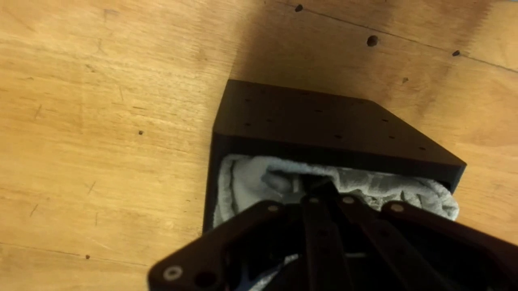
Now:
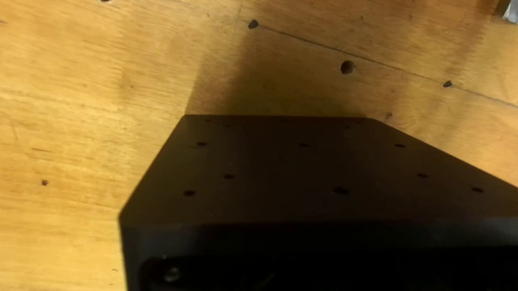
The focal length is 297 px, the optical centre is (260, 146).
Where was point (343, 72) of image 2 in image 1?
[369, 44]
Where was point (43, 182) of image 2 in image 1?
[140, 132]
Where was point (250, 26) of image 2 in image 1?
[296, 10]
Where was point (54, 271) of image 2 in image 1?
[145, 200]
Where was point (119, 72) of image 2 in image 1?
[197, 48]
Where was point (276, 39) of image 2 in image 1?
[316, 19]
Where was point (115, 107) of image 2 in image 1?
[193, 75]
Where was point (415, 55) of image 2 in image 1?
[429, 29]
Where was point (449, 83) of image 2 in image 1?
[457, 52]
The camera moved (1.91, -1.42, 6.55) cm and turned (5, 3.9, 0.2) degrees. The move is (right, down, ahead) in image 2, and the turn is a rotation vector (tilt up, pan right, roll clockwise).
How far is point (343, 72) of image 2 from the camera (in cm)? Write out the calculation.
Same point in image 1: (369, 44)
Lens distortion: small
Corrected for the turn = (369, 44) rotated by (-5, -3.9, -0.2) degrees = (344, 74)
Disparity in y = 74 - 72 = 2 px, too small to triangulate
Depth ≈ 20.6 cm
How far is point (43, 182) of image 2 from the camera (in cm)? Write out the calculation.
Same point in image 1: (140, 132)
Lens distortion: small
Corrected for the turn = (140, 132) rotated by (-5, -3.9, -0.2) degrees = (116, 158)
Disparity in x = 116 - 43 = 73 px
Pixels from centre = 116 - 260 = -144 px
Depth = (focal length * move right - pixels from centre * move ahead) / disparity = (297 * 1.91 - (-144) * 6.55) / 73 = (567.27 - (-943.2)) / 73 = 1510.47 / 73 = 20.7 cm
